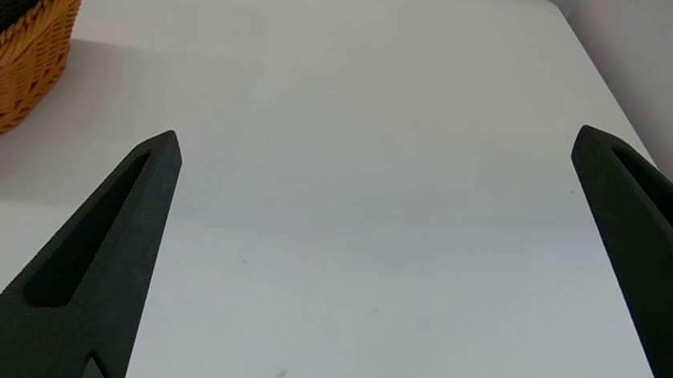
more remote of point 481,72 and point 185,319: Point 481,72.
point 476,246 observed depth: 14 inches.
shallower of point 396,213 and point 430,89: Point 396,213.
